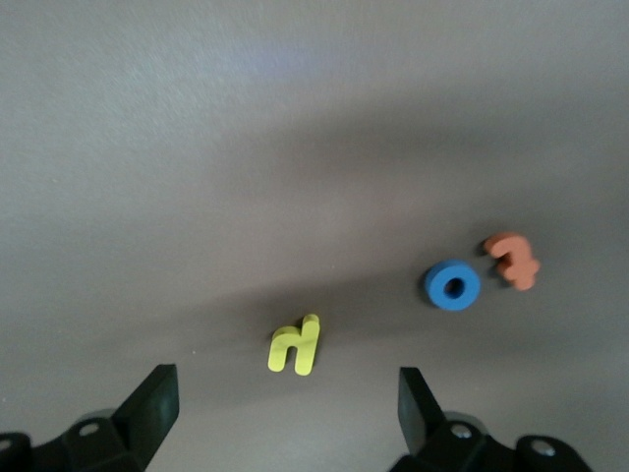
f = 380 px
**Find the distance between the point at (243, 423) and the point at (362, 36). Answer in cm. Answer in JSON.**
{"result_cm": 21.2}

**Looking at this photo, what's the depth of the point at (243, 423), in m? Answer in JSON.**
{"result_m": 0.221}

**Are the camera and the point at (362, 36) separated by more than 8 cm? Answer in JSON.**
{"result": true}

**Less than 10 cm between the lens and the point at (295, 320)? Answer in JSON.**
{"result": false}

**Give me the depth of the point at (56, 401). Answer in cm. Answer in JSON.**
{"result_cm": 21.4}

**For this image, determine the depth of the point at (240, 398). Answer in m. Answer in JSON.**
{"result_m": 0.215}

